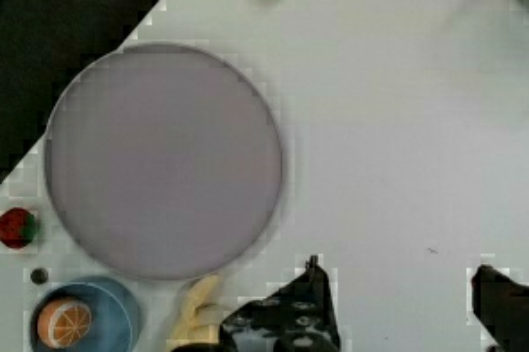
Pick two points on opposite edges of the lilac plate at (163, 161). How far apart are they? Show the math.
Physical size ≈ 22.7 cm
Opposite edges: (45, 161), (283, 161)
Size in the image = 283 − 45 = 238 px
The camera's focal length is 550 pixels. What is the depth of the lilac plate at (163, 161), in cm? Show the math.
Depth = focal length × physical size / size in the image = 550 × 22.7 / 238 = 52.5 cm
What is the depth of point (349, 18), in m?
0.542
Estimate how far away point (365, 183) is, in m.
0.555
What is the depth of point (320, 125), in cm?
54.8
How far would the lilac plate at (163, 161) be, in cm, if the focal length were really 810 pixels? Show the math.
Depth = focal length × physical size / size in the image = 810 × 22.7 / 238 = 77.3 cm
